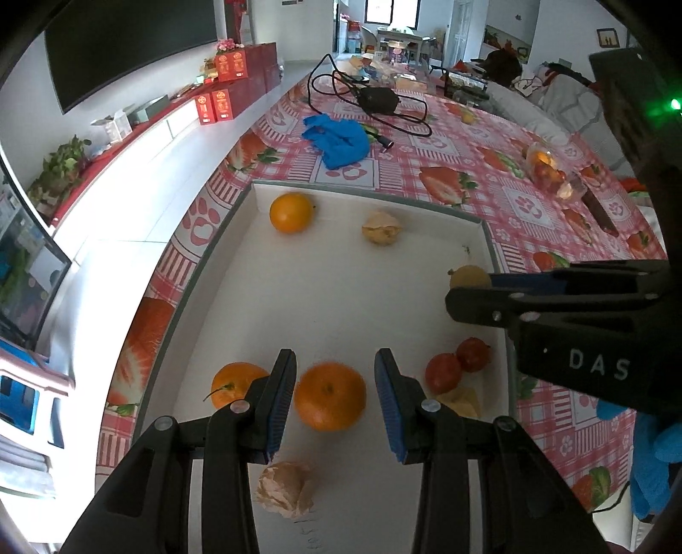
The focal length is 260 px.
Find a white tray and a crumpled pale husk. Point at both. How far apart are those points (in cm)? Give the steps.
White tray: at (333, 298), depth ≈ 18.5 cm
Crumpled pale husk: at (381, 229), depth ≈ 19.7 cm
Offset in the image plane ≈ 6.5 cm
Depth offset = 19.7 − 18.5 = 1.2 cm
Total distance = √(offset in the image plane² + depth offset²) = √(6.5² + 1.2²) = 6.6 cm
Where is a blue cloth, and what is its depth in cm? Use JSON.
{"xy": [336, 139], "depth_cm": 30.3}
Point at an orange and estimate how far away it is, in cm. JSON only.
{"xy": [329, 396], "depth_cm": 11.7}
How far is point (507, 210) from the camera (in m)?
0.26
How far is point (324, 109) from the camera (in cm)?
39.7
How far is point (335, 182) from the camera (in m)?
0.27
